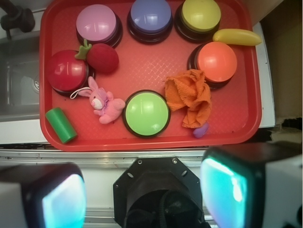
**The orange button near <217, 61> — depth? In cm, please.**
Approximately 25.9 centimeters.

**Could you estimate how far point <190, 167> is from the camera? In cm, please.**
Approximately 27.9 centimeters.

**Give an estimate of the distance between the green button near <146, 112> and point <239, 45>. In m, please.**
Approximately 0.232 meters.

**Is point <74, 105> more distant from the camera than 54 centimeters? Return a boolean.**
False

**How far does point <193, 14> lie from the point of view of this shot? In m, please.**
Approximately 0.263 meters.

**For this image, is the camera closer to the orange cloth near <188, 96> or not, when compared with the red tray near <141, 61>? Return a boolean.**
True

